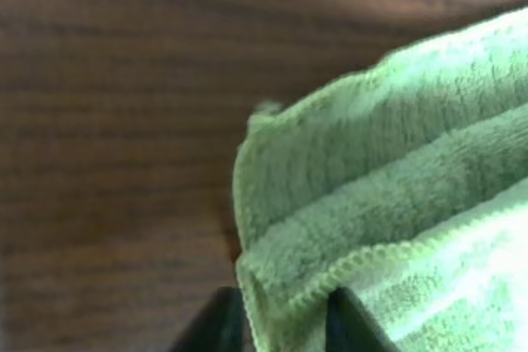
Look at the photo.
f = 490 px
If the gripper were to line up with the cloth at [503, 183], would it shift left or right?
right

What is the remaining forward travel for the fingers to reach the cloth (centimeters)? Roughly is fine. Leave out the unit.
6

